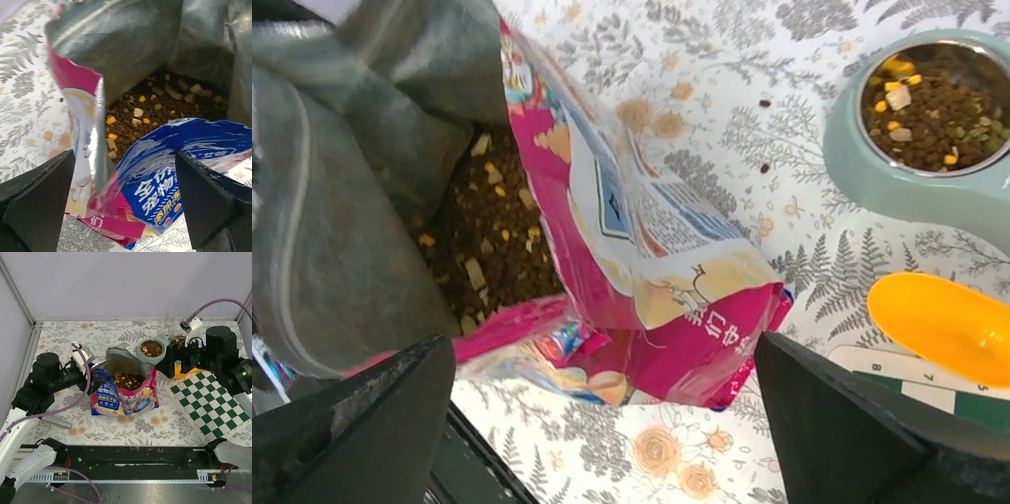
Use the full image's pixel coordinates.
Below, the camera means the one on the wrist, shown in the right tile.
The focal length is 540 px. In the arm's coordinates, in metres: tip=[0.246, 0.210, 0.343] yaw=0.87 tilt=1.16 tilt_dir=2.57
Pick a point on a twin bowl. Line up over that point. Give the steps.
Twin bowl: at (944, 201)
Going straight down, the gripper lands at: (718, 393)
Gap right in the image: about 0.180 m
Gap up in the image: about 0.142 m
Image right, in the arm's axes = (cos(yaw), sin(yaw)) = (cos(0.87), sin(0.87)) = (0.645, 0.764)
Image up, in the arm's axes = (-sin(yaw), cos(yaw)) = (-0.764, 0.645)
Move = gap right * image right + gap up * image up = 0.180 * (0.645, 0.764) + 0.142 * (-0.764, 0.645) = (0.008, 0.229) m
Goal = tip + move = (0.246, 0.210) + (0.008, 0.229) = (0.254, 0.439) m
Length of the move = sqrt(0.008^2 + 0.229^2) = 0.229 m
Lined up already (within 0.02 m)? 0.229 >= 0.02, so no
